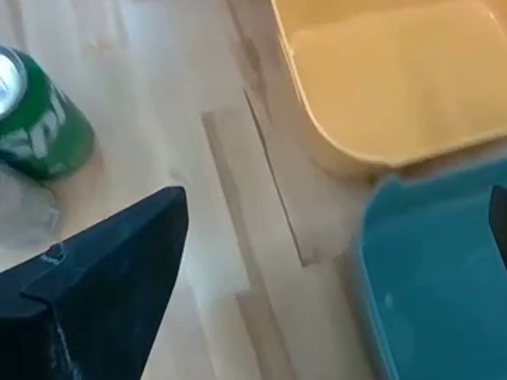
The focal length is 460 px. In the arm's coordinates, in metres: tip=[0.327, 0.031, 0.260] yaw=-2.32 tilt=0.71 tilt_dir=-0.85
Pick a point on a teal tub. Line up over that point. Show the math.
Teal tub: at (457, 268)
Spot straight below the gripper: (292, 271)
Gap right in the picture ≈ 0.137 m
Gap up in the picture ≈ 0.004 m
Picture right, in the arm's axes = (cos(yaw), sin(yaw)) = (cos(-2.32), sin(-2.32)) = (-0.681, -0.732)
Picture up, in the arm's axes = (-sin(yaw), cos(yaw)) = (0.732, -0.681)
Move = gap right × picture right + gap up × picture up = 0.137 × (-0.681, -0.732) + 0.004 × (0.732, -0.681) = (-0.090, -0.103) m
New position = tip + move = (0.327, 0.031) + (-0.090, -0.103) = (0.237, -0.072) m
Distance to move = √((-0.090)² + (-0.103)²) = 0.137 m
Already lined up (within 0.02 m)? 0.137 ≥ 0.02, so no
